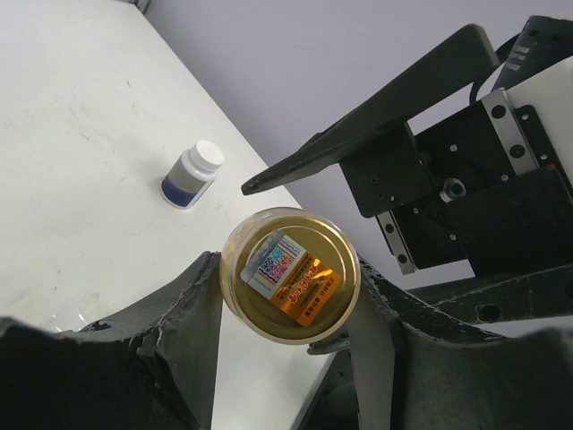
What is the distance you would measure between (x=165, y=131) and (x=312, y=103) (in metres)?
0.264

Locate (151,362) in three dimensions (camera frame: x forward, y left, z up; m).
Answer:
(0.068, 0.026, -0.028)

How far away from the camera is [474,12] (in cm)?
49.1

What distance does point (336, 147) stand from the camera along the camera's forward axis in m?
0.162

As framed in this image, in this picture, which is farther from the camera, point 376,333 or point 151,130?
point 151,130

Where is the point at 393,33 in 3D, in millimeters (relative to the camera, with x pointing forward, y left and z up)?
(542, -166, 288)

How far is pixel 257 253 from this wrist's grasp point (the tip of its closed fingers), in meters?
0.050

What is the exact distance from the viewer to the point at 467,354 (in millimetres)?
47

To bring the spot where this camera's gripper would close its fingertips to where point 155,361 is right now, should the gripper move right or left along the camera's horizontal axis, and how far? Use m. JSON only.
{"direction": "left", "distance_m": 0.026}

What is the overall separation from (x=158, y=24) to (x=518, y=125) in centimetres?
75.1

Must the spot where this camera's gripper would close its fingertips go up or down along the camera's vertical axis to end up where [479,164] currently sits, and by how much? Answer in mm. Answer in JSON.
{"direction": "up", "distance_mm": 45}

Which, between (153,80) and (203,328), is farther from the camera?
(153,80)

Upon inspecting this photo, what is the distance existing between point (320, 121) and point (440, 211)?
18.61 inches

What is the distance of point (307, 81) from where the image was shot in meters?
0.621

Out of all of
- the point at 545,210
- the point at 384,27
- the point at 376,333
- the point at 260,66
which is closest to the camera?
the point at 376,333

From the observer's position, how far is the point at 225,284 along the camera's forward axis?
0.359ft

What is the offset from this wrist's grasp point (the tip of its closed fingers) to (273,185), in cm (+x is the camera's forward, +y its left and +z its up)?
(2.6, 0.7, 3.4)

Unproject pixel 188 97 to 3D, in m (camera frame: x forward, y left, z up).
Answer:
(0.612, 0.172, 0.212)

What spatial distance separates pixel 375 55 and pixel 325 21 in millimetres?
103

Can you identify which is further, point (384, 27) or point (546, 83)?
point (384, 27)

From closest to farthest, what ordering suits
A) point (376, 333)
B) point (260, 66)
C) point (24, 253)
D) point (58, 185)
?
point (376, 333), point (24, 253), point (58, 185), point (260, 66)

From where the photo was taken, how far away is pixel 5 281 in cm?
28.6

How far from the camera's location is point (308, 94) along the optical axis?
629 millimetres

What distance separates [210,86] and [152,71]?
0.139 meters

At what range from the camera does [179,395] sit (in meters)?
0.084

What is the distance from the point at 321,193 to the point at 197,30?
1.309ft

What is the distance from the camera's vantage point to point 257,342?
41.7 cm
